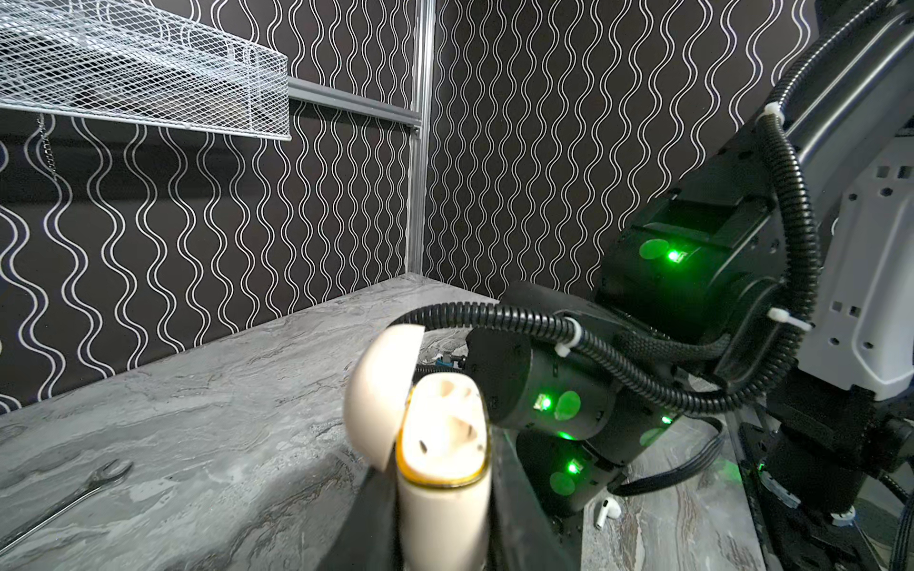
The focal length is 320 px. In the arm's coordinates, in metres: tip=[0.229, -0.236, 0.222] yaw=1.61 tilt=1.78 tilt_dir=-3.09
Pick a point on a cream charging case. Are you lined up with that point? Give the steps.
Cream charging case: pixel (443, 475)
Where the gripper would land if it went straight down: (446, 451)
Gap right in the picture ≈ -0.003 m
Gap up in the picture ≈ -0.024 m
Picture right, in the arm's axes = (cos(yaw), sin(yaw)) = (cos(1.61), sin(1.61)) = (-0.039, 0.999)
Picture up, in the arm's axes = (-sin(yaw), cos(yaw)) = (-0.999, -0.039)
Move = gap right * picture right + gap up * picture up = -0.003 * (-0.039, 0.999) + (-0.024) * (-0.999, -0.039) = (0.024, -0.002) m
New position = tip + move = (0.229, -0.236) + (0.024, -0.002) = (0.253, -0.238) m
Length of the move = sqrt(0.024^2 + (-0.002)^2) = 0.024 m
Lined up (within 0.02 m)? 0.024 >= 0.02, so no
